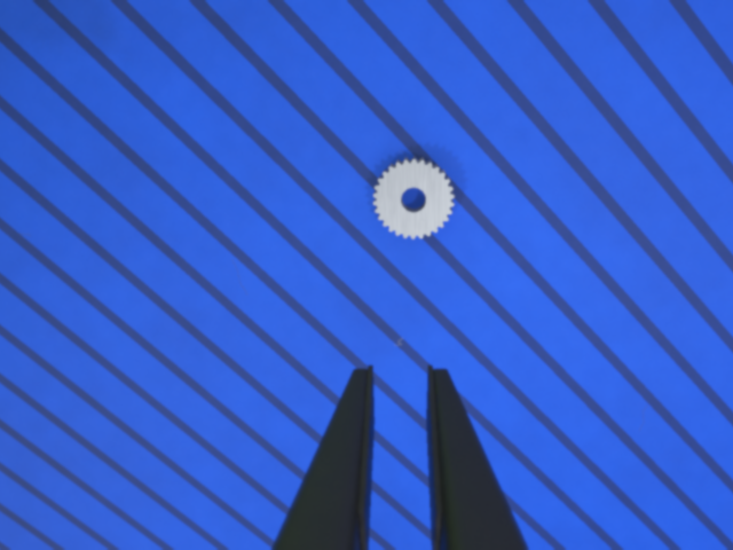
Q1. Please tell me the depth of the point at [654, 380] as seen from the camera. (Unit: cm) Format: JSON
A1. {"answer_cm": 34.5}

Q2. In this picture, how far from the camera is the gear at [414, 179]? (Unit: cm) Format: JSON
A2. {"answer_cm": 30.9}

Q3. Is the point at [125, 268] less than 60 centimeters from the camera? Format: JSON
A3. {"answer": true}

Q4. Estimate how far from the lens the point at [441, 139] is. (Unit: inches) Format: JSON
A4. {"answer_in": 12.2}

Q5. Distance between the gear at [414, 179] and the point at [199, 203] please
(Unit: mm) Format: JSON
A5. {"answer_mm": 113}

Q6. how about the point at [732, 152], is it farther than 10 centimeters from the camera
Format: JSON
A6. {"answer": true}

